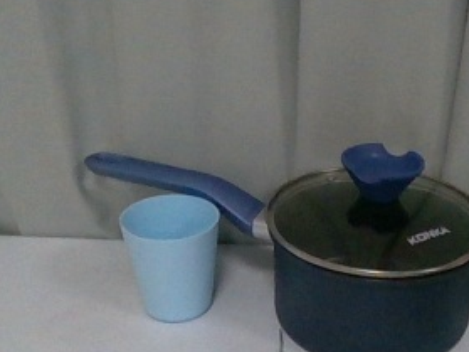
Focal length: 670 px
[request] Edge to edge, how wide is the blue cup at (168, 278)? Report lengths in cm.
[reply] roughly 6.3cm
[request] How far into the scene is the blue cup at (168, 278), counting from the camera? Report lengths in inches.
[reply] roughly 20.4in
